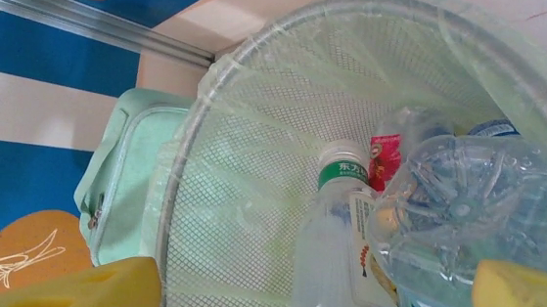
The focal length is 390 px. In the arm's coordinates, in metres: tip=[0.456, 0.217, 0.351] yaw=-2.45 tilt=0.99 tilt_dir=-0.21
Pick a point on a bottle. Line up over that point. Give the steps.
Bottle: at (405, 127)
Spot straight below the gripper: (418, 267)
Error right in the image ≈ -0.074 m
Error up in the image ≈ 0.091 m
Image right, in the arm's axes = (cos(yaw), sin(yaw)) = (cos(-2.45), sin(-2.45)) = (-0.770, -0.638)
Image up, in the arm's axes = (-sin(yaw), cos(yaw)) = (0.638, -0.770)
Move = error right × image right + error up × image up = -0.074 × (-0.770, -0.638) + 0.091 × (0.638, -0.770) = (0.115, -0.023) m
Goal = tip + move = (0.456, 0.217) + (0.115, -0.023) = (0.571, 0.194) m
Length of the move = √(0.115² + (-0.023)²) = 0.117 m
Already lined up (within 0.02 m)? 0.117 ≥ 0.02, so no
